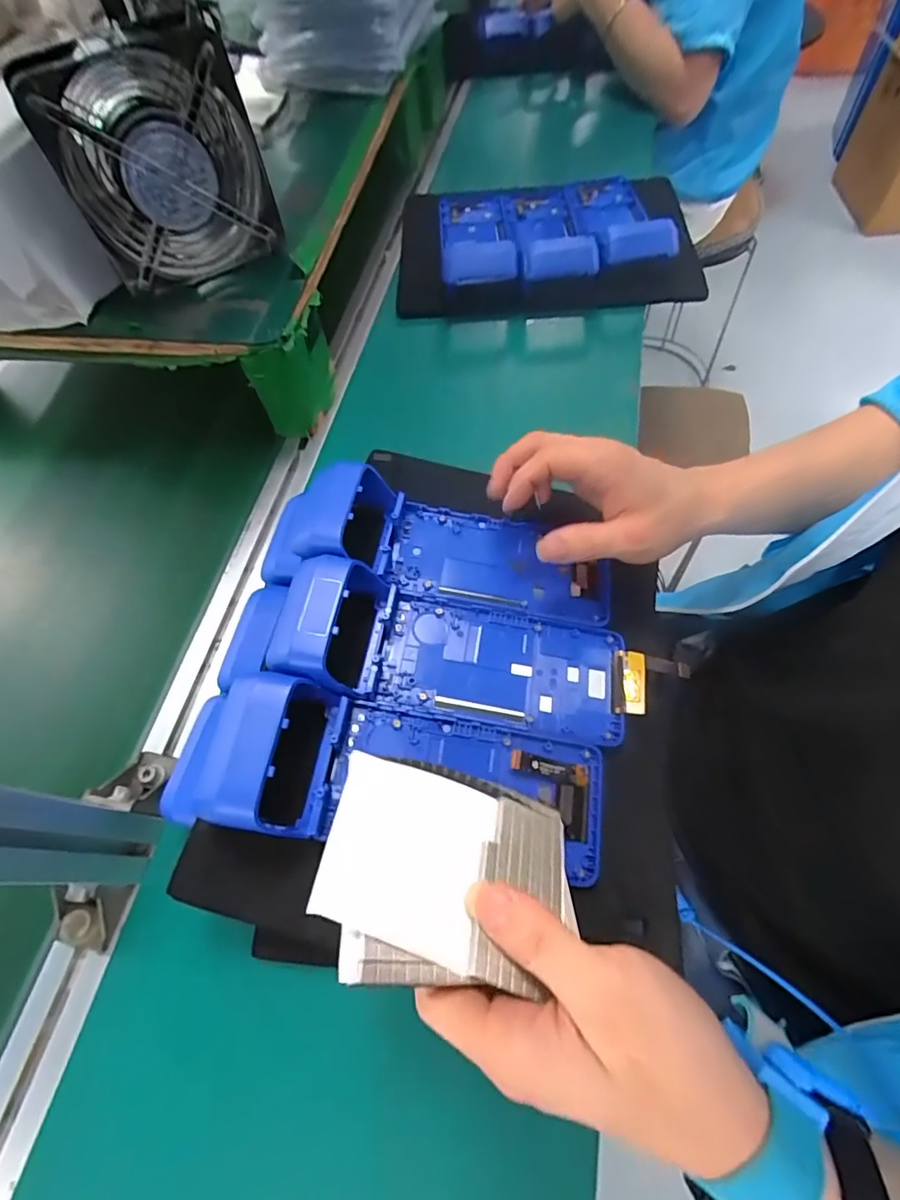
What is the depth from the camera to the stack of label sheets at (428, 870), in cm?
23.3
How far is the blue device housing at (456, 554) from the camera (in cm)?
38.2
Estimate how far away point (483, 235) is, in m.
0.598
